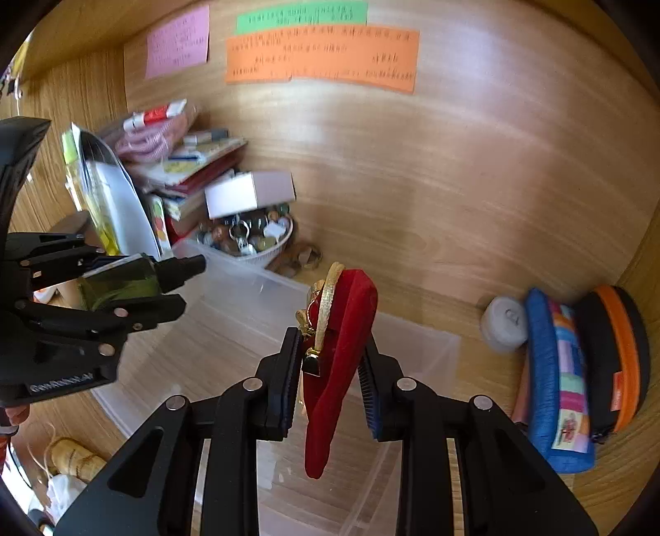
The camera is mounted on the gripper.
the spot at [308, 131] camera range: 233 mm
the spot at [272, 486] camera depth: 138 mm
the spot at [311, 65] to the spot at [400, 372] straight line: 257 mm
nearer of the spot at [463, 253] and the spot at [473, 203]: The spot at [473, 203]
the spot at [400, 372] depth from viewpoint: 85 mm
